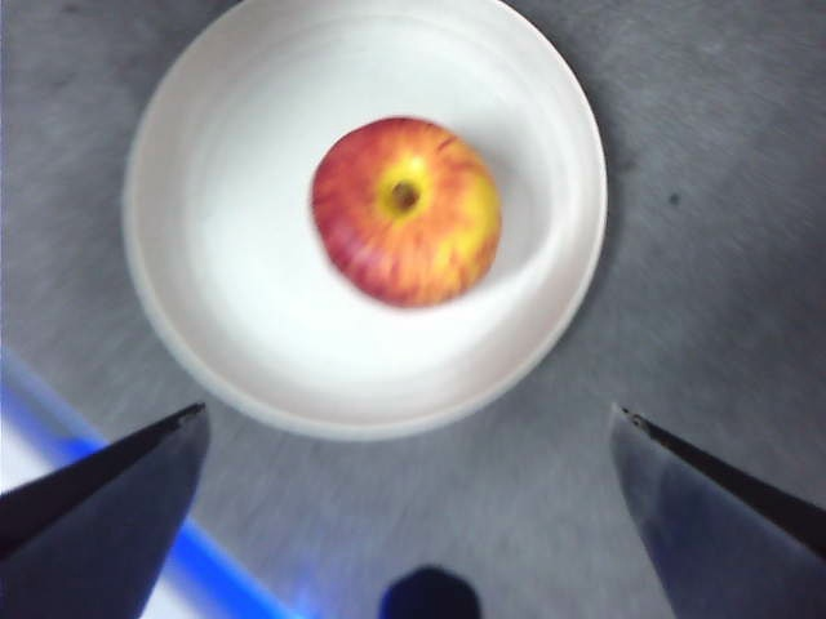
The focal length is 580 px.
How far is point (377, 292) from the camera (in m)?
0.21
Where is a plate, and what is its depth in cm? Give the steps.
Location: (241, 293)
Opposite edges: (124, 219), (604, 219)
Apparent span = 604 - 124 = 480 px
True span ~ 20.2 cm
Depth = focal length * true span / apparent span = 580 * 20.2 / 480 = 24.4 cm
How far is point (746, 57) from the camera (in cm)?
25.4
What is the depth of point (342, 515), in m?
0.26
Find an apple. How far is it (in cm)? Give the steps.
Location: (405, 199)
Opposite edges: (375, 121), (440, 302)
Apparent span = sqrt((440 - 375)**2 + (302 - 121)**2) = 192 px
True span ~ 6.9 cm
Depth = focal length * true span / apparent span = 580 * 6.9 / 192 = 20.8 cm
